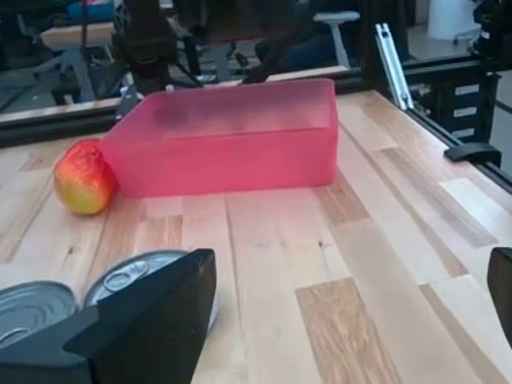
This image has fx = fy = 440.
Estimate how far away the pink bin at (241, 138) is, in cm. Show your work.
Real size ≈ 23.8 cm
Edges: (102, 147), (337, 131)
Size in the image = √((337 − 102)² + (147 − 131)²) = 236 px
Depth = focal length × real size ÷ size in the image = 440 × 23.8 ÷ 236 = 44.4 cm
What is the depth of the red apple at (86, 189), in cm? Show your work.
Real size ≈ 7.2 cm
Edges: (69, 149), (97, 212)
Size in the image = √((97 − 69)² + (212 − 149)²) = 69 px
Depth = focal length × real size ÷ size in the image = 440 × 7.2 ÷ 69 = 45.9 cm
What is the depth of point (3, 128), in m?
0.680
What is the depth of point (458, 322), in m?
0.292
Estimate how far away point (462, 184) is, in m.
0.452
